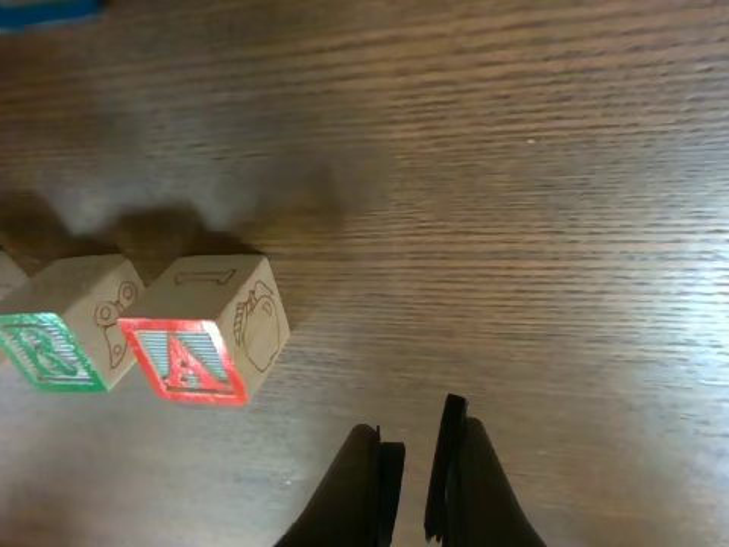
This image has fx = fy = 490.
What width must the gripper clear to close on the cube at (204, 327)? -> 5 centimetres
